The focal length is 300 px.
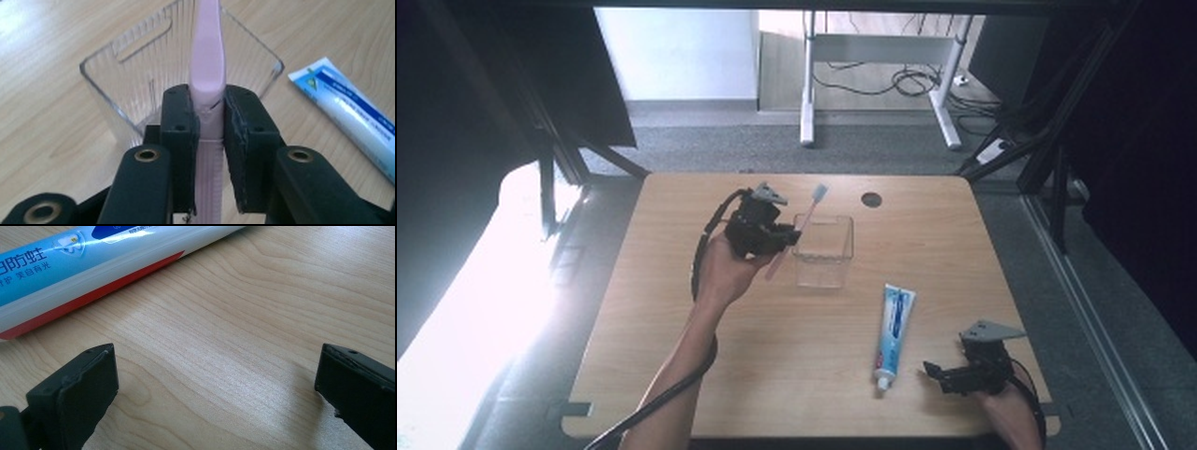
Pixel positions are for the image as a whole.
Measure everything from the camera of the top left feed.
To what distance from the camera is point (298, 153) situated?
3.08 inches

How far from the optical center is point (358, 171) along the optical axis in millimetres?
291

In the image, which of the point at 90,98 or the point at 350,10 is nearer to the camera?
the point at 90,98

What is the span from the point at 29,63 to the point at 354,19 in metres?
0.402

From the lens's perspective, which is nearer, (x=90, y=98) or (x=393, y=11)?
(x=90, y=98)

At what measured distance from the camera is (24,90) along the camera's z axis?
299 millimetres

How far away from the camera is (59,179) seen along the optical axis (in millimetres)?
259

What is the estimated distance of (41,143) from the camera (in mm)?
273

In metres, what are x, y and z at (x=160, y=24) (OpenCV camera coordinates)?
(-0.027, -0.065, 0.220)

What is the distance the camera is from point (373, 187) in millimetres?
284

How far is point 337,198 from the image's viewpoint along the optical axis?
0.204ft

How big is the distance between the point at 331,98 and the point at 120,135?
211 mm

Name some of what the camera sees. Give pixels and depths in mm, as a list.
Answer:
- cup [124,88]: 234 mm
- toothbrush [208,54]: 100 mm

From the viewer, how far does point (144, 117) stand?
29.0 cm

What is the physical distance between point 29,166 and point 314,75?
0.301 metres

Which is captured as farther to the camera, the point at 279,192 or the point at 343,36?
the point at 343,36

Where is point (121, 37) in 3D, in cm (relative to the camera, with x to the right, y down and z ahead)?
(-5.1, -5.0, 19.8)

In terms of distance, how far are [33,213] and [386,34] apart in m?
0.445
